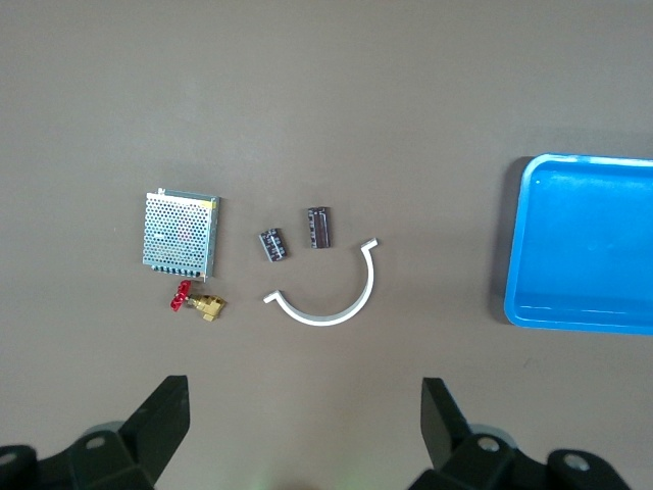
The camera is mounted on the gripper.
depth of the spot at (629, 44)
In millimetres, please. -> approximately 567 millimetres
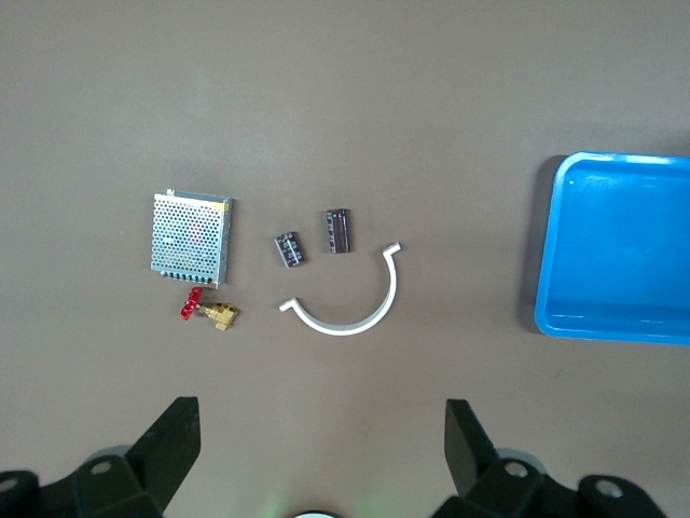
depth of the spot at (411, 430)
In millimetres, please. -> approximately 675 millimetres
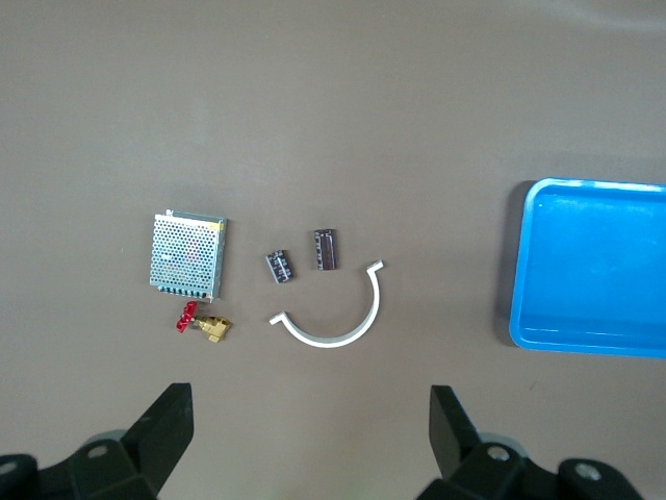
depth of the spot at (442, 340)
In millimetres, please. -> approximately 655 millimetres
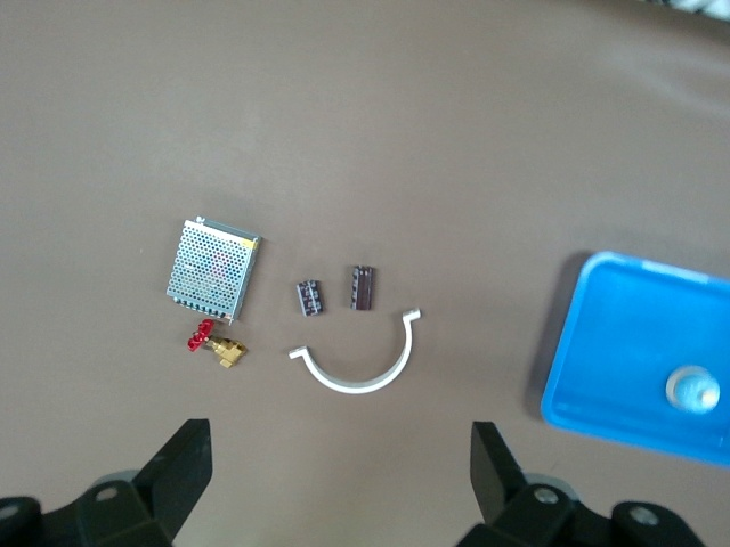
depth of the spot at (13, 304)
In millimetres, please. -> approximately 657 millimetres
